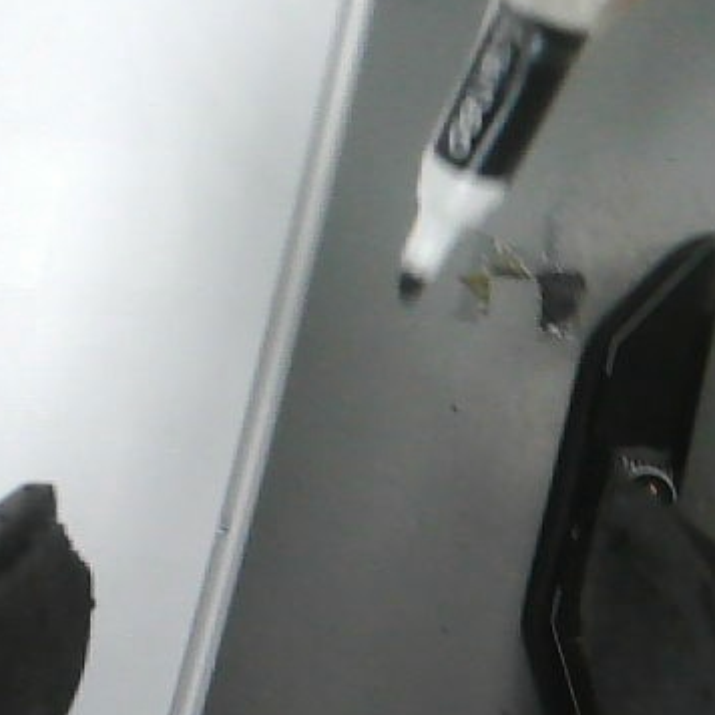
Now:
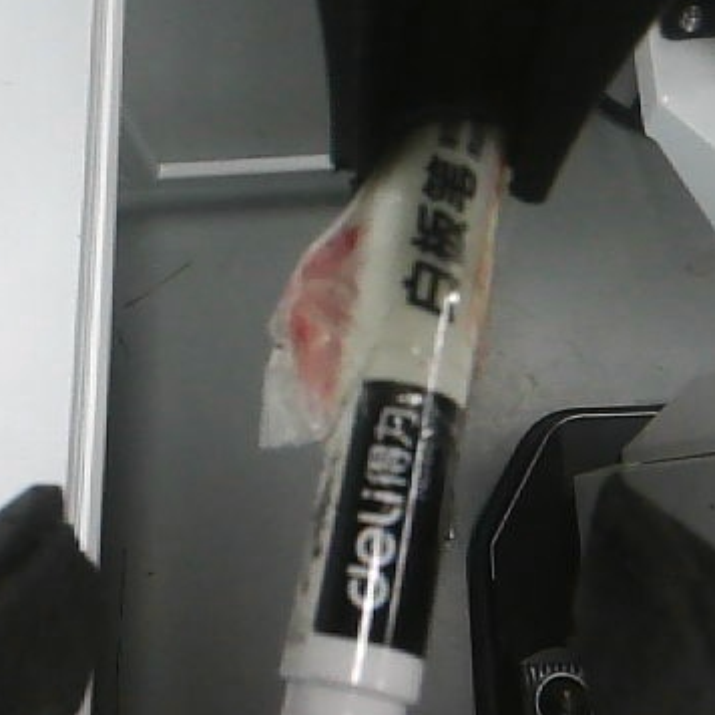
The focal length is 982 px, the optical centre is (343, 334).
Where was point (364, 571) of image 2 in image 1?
moved
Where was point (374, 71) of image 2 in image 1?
moved
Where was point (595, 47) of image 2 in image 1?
moved
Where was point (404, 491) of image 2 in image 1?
moved
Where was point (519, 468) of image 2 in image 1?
[660, 276]
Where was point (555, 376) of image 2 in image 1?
out of view
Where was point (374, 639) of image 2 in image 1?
moved
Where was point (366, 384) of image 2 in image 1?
moved
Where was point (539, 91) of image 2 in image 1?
moved
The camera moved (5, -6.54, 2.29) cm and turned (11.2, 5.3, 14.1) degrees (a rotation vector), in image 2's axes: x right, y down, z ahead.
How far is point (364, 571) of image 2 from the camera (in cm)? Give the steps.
Same point in image 1: it moved, so can't triangulate
Estimated depth ≈ 10.4 cm
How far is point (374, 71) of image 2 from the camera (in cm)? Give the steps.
Same point in image 1: it moved, so can't triangulate
Estimated depth ≈ 12.1 cm
